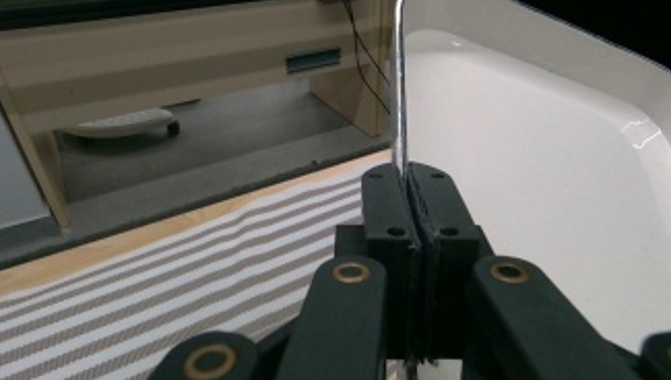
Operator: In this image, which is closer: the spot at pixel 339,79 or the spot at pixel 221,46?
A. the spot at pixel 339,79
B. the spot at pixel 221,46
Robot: B
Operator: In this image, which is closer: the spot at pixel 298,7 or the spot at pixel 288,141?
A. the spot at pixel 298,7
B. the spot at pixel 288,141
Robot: A
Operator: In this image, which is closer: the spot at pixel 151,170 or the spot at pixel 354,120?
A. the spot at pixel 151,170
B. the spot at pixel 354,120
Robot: A
